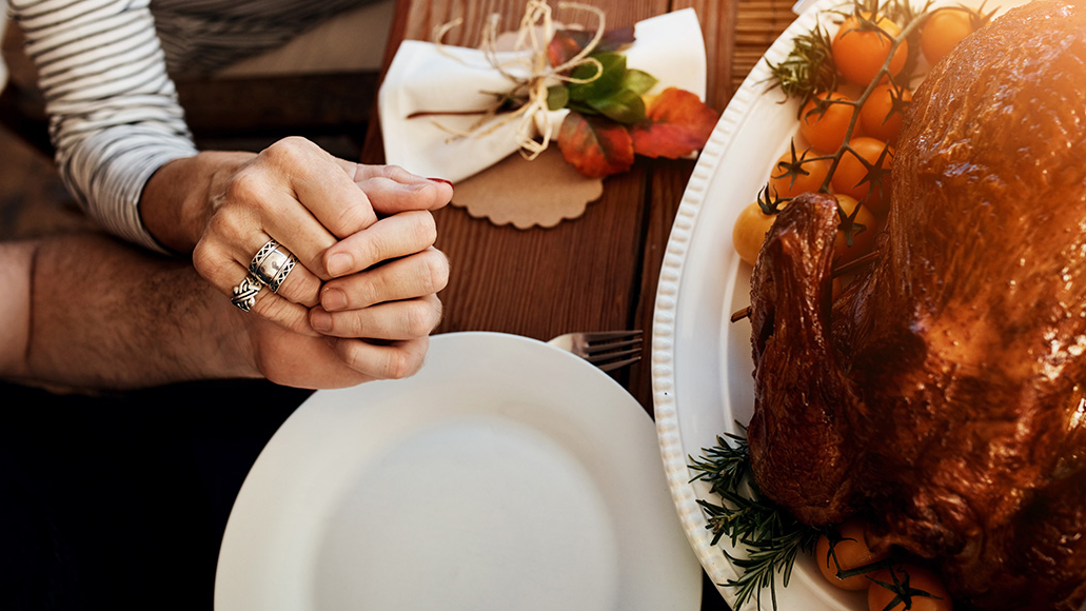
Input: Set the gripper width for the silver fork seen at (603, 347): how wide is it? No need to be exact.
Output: 2 cm
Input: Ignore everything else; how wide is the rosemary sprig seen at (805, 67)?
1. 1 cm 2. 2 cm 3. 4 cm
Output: 3
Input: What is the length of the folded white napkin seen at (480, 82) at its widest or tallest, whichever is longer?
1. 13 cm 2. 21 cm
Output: 2
